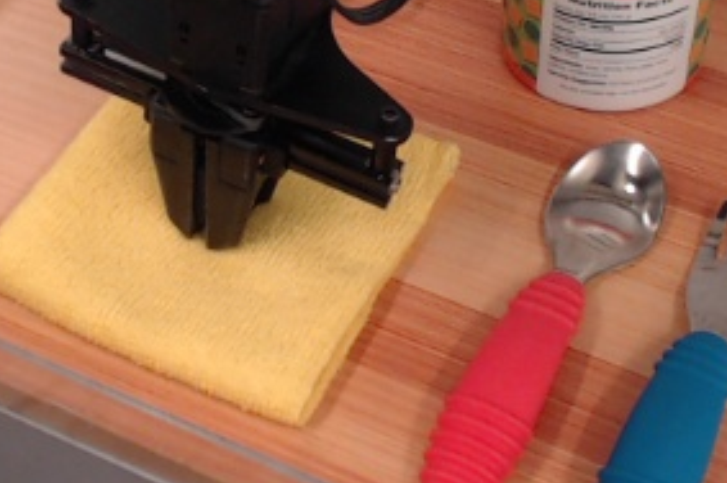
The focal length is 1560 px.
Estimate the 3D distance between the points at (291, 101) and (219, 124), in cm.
3.2
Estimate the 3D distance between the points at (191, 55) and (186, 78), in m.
0.008
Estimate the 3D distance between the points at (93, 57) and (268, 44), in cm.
6.5
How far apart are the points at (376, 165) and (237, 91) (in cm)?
4.2
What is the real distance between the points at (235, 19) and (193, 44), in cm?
1.9
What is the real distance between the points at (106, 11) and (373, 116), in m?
0.079
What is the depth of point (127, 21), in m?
0.419
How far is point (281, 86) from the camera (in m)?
0.408
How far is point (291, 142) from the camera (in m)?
0.420
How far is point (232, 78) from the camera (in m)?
0.403
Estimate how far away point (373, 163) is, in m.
0.413
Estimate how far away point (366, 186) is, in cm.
41.8
